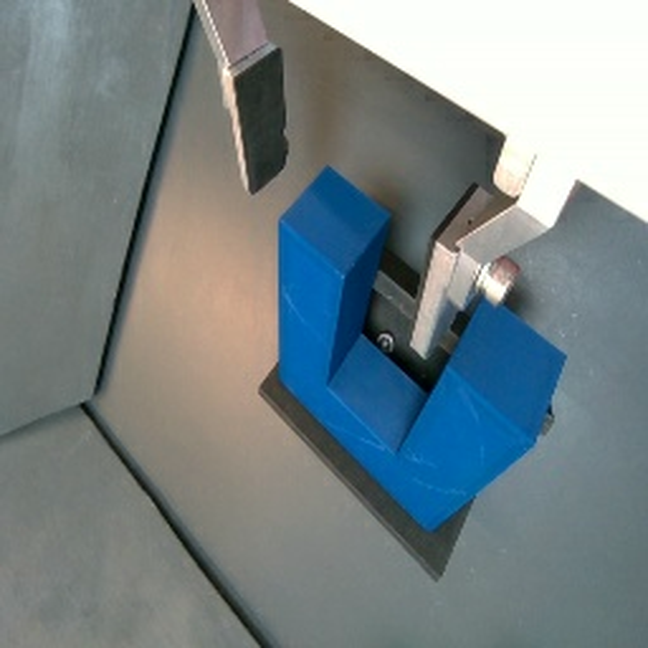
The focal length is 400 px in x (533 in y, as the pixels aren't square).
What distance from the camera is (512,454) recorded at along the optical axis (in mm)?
123

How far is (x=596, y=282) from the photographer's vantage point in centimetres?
18.1

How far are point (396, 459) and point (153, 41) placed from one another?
0.242m

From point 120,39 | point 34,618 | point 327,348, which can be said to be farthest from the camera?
point 34,618

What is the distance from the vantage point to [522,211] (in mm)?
85

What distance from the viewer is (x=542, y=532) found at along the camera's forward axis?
0.668 ft

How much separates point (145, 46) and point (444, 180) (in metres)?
0.199

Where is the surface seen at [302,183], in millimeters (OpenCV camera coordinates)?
(-9, -64, 239)

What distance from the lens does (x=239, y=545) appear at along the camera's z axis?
0.295m

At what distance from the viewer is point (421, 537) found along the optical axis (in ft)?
0.647

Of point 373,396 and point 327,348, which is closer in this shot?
point 327,348

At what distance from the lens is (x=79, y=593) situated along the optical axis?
296 millimetres

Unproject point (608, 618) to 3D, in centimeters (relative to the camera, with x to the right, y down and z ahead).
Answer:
(14.5, 11.0, 19.5)

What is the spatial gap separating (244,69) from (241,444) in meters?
0.200

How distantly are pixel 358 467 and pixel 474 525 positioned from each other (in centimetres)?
7.2

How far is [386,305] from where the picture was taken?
0.218 m

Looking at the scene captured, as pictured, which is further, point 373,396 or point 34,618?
point 34,618

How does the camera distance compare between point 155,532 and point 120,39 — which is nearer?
point 120,39

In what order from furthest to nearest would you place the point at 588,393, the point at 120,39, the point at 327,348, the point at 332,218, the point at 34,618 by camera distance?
the point at 34,618
the point at 120,39
the point at 588,393
the point at 327,348
the point at 332,218

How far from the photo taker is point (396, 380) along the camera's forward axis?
19.2 centimetres

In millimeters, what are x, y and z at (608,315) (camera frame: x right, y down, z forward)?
(135, -3, 181)

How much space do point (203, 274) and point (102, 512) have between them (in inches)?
6.85

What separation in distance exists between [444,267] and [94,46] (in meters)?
0.253
